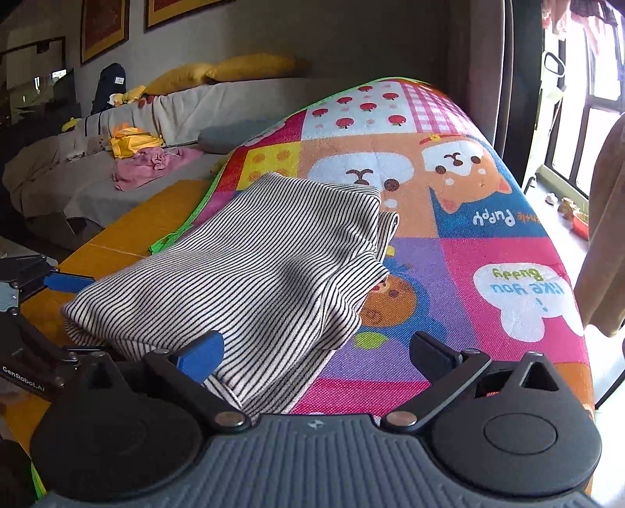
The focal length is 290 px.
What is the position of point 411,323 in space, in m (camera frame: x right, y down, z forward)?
(0.079, 0.047, 0.240)

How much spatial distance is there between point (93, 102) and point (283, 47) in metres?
1.540

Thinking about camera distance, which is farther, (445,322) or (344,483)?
(445,322)

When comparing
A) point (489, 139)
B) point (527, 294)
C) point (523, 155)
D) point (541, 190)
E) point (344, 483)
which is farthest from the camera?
point (541, 190)

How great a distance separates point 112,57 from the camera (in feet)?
4.356

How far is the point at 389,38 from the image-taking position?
95.2 cm

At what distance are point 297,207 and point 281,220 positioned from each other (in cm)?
2.5

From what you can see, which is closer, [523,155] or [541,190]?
[523,155]

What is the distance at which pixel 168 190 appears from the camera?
51.5cm

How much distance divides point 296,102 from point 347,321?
110.4cm

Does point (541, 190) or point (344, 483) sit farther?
point (541, 190)

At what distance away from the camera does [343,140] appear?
444mm

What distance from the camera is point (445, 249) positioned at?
32.9 cm

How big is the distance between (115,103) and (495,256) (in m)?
2.175

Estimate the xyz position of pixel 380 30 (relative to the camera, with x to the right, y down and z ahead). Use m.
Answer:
(0.268, -1.030, 0.943)

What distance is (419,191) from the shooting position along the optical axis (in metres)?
0.381

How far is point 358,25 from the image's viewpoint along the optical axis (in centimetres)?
95.7

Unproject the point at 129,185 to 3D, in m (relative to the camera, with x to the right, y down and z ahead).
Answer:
(-0.617, -0.269, 0.786)

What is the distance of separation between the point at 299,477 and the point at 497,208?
16.05 inches

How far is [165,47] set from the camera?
122.9 cm

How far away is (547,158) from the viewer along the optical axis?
2.355 m

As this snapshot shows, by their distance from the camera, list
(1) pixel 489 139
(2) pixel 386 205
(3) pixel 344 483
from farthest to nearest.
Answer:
(1) pixel 489 139 → (2) pixel 386 205 → (3) pixel 344 483

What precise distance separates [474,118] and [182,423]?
715 millimetres
